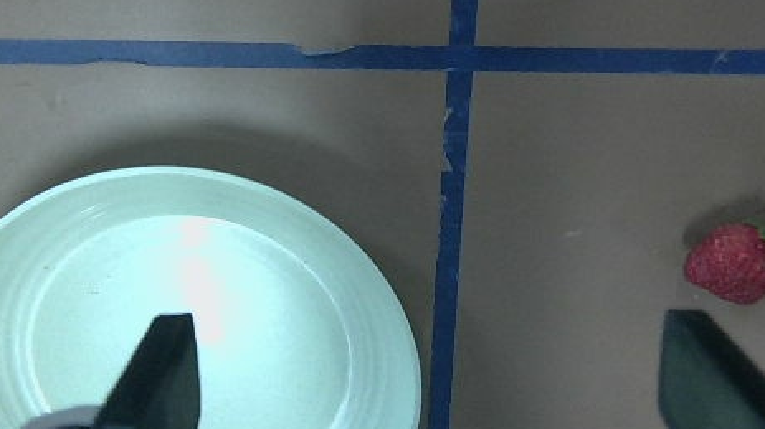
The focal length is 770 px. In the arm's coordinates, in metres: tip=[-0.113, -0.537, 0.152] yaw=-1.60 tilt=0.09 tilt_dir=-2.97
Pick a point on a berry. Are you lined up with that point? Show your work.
Berry: pixel (739, 264)
Going straight down, the gripper lands at: (402, 135)
Offset right in the picture ≈ 0.126 m
Offset up in the picture ≈ -0.047 m
Picture right, in the arm's axes = (cos(yaw), sin(yaw)) = (cos(-1.60), sin(-1.60)) = (-0.029, -1.000)
Picture up, in the arm's axes = (-sin(yaw), cos(yaw)) = (1.000, -0.029)
Move = offset right × picture right + offset up × picture up = 0.126 × (-0.029, -1.000) + (-0.047) × (1.000, -0.029) = (-0.051, -0.125) m
Goal = tip + move = (-0.113, -0.537) + (-0.051, -0.125) = (-0.164, -0.662) m
Distance to move = √((-0.051)² + (-0.125)²) = 0.135 m
Lined up (within 0.02 m)? 0.135 ≥ 0.02, so no
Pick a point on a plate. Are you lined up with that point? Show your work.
Plate: pixel (52, 299)
Going straight down, the gripper lands at: (402, 135)
Offset right in the picture ≈ -0.145 m
Offset up in the picture ≈ -0.066 m
Picture right, in the arm's axes = (cos(yaw), sin(yaw)) = (cos(-1.60), sin(-1.60)) = (-0.029, -1.000)
Picture up, in the arm's axes = (-sin(yaw), cos(yaw)) = (1.000, -0.029)
Move = offset right × picture right + offset up × picture up = -0.145 × (-0.029, -1.000) + (-0.066) × (1.000, -0.029) = (-0.062, 0.147) m
Goal = tip + move = (-0.113, -0.537) + (-0.062, 0.147) = (-0.175, -0.390) m
Distance to move = √((-0.062)² + 0.147²) = 0.160 m
Lined up (within 0.02 m)? 0.160 ≥ 0.02, so no
